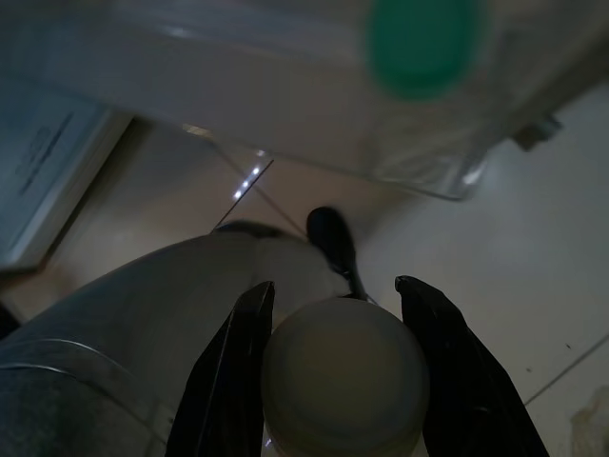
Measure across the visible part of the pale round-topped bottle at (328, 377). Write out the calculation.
Physical size ≈ 3.4 cm
Edge pixels: (262, 377), (428, 377)
Apparent size = 428 − 262 = 166 px
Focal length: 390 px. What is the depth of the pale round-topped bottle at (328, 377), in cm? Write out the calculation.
Distance from the camera = focal length × physical size ÷ apparent size = 390 × 3.4 ÷ 166 = 8.0 cm
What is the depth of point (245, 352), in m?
0.075
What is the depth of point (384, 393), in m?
0.074
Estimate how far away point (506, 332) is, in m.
0.562
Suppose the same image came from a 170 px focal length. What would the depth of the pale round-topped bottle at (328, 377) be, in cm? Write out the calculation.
Distance from the camera = focal length × physical size ÷ apparent size = 170 × 3.4 ÷ 166 = 3.5 cm
